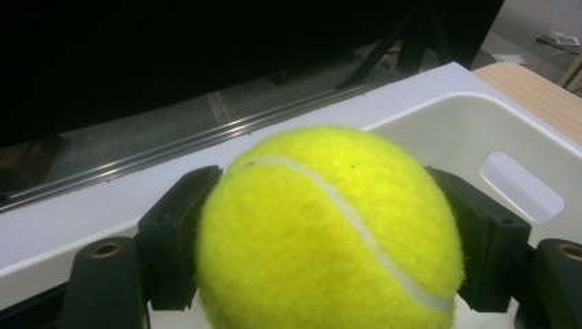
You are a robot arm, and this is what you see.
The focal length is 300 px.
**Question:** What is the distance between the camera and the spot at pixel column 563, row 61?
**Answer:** ~1.43 m

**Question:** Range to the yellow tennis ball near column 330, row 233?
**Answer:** ~0.04 m

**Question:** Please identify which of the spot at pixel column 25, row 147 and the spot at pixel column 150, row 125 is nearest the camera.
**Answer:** The spot at pixel column 25, row 147

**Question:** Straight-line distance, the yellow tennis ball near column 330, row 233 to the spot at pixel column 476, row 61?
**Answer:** ~1.80 m

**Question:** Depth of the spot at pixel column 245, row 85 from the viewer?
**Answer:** ~1.42 m

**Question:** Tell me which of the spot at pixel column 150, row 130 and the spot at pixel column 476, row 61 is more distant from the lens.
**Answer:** The spot at pixel column 476, row 61

